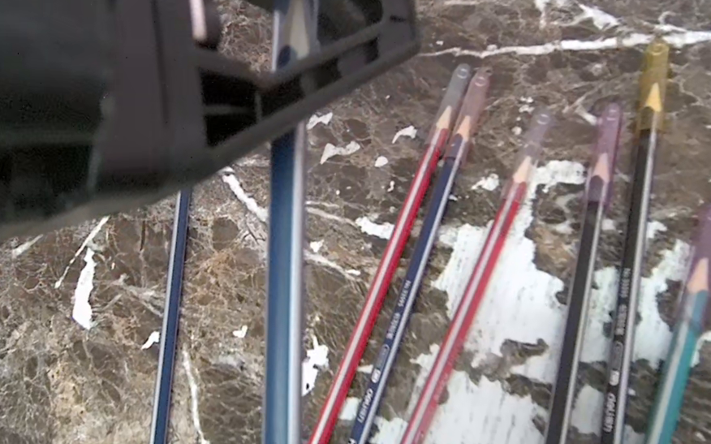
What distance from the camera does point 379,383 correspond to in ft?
0.747

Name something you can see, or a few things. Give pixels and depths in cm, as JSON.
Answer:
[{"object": "lone pencil", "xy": [170, 347], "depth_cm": 25.2}]

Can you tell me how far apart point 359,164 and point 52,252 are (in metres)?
0.181

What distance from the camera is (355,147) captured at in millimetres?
284

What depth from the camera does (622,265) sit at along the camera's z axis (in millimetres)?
235

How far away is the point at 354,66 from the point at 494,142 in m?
0.181

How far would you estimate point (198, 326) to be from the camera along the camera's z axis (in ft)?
0.846

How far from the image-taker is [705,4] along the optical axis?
28.0 centimetres

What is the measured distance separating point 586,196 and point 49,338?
0.266m

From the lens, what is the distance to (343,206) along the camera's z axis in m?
0.271

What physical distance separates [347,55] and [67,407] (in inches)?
9.27

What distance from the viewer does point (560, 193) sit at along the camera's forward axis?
255 millimetres

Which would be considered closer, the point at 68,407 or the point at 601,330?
the point at 601,330

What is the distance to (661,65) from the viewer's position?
0.264 m

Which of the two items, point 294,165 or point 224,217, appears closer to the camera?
point 294,165

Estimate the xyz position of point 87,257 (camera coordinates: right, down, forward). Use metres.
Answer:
(-0.151, 0.019, 0.286)

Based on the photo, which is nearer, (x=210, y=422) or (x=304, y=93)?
(x=304, y=93)

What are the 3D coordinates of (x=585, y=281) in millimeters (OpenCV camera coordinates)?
(86, 21, 229)
